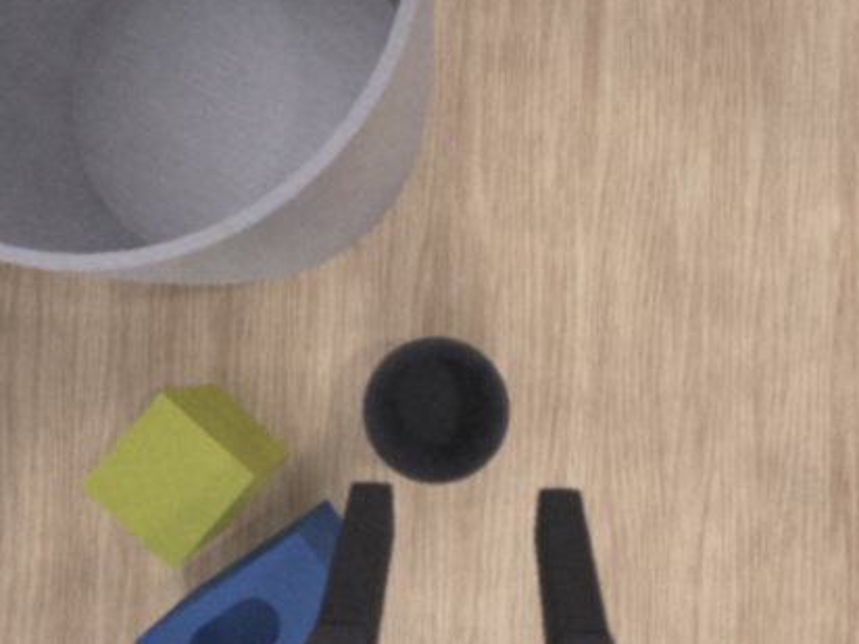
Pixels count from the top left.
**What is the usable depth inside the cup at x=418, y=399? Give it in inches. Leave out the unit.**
1.2

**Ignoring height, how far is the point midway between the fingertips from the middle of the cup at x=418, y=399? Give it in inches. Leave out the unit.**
0.5

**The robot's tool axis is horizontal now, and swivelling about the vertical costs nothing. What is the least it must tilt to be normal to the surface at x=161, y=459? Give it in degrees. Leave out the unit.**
90

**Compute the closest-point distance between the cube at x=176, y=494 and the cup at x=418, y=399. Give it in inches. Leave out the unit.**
1.4

